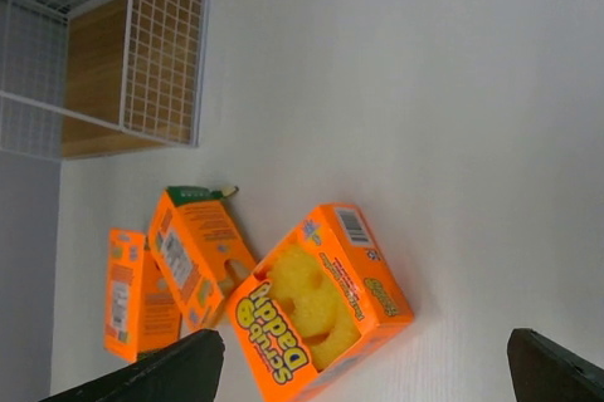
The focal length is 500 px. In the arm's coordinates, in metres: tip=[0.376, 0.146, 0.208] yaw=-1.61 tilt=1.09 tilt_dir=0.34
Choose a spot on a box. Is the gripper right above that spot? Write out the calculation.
Box: pixel (318, 307)
Going straight down, the gripper lands at: (543, 329)
Offset right in the image: about -0.150 m
Offset up in the image: about 0.015 m
Image right, in the arm's axes = (cos(yaw), sin(yaw)) = (cos(-1.61), sin(-1.61)) = (-0.039, -0.999)
Image up, in the arm's axes = (-sin(yaw), cos(yaw)) = (0.999, -0.039)
Move = offset right * image right + offset up * image up = -0.150 * (-0.039, -0.999) + 0.015 * (0.999, -0.039) = (0.021, 0.149) m
New position = tip + move = (0.376, 0.146) + (0.021, 0.149) = (0.397, 0.295) m
Length of the move = sqrt(0.021^2 + 0.149^2) = 0.150 m
Lined up (within 0.02 m)? 0.150 >= 0.02, so no
